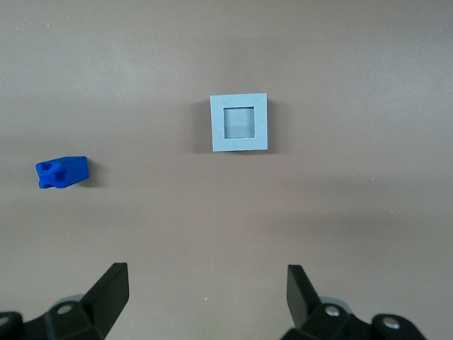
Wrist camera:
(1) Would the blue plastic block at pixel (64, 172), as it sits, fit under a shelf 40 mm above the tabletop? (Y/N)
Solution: N
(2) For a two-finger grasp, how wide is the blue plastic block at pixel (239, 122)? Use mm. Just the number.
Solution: 89
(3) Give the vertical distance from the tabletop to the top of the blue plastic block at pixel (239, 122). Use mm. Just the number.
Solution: 82
